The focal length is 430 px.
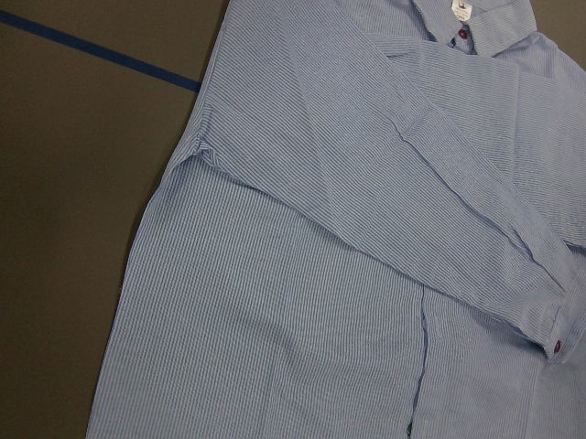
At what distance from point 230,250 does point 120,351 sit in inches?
4.40

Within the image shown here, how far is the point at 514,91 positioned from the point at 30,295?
1.683ft

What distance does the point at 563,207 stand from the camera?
47.5 centimetres

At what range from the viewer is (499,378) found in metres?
0.407

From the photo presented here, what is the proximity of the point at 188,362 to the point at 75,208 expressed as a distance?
5.73 inches

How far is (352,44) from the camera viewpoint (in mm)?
423

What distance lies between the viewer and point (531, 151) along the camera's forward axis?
0.475 m

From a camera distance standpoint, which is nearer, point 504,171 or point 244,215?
point 244,215

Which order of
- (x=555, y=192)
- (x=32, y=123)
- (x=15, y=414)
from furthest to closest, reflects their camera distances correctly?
(x=555, y=192) → (x=32, y=123) → (x=15, y=414)

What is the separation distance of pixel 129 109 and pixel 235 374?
23.1cm

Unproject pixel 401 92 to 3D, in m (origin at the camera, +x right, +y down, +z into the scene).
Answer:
(0.109, -0.131, 0.431)

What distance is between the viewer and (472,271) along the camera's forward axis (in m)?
0.421

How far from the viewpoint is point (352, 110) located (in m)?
0.413

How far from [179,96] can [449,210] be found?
0.278 meters

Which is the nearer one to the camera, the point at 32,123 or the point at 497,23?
the point at 32,123

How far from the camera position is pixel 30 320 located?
302 millimetres

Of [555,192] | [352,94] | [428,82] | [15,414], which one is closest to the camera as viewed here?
[15,414]

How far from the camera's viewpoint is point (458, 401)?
1.277 ft

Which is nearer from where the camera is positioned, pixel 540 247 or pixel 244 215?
pixel 244 215

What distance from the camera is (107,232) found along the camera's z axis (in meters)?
0.328

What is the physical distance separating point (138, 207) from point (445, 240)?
284 mm

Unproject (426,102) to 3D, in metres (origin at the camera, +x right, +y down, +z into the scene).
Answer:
(0.136, -0.123, 0.438)

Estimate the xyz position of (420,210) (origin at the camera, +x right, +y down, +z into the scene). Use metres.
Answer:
(0.124, -0.011, 0.415)
